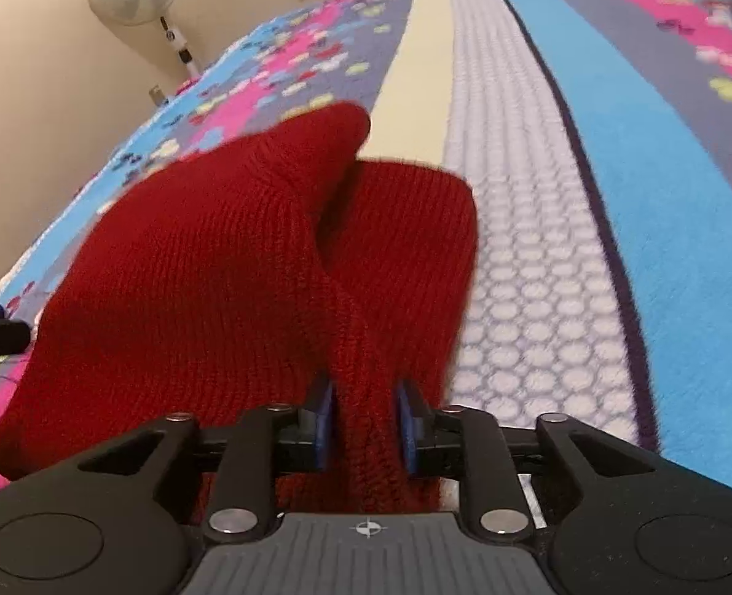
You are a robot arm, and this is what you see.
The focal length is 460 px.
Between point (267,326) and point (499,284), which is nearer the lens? Point (267,326).
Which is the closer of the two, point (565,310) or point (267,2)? Point (565,310).
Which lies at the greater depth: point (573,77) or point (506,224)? Point (573,77).
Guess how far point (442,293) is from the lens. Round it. Approximately 23 cm.
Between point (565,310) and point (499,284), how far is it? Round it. Approximately 4 cm.
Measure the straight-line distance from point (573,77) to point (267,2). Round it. Approximately 183 cm.
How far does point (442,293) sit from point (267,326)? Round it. Approximately 10 cm.
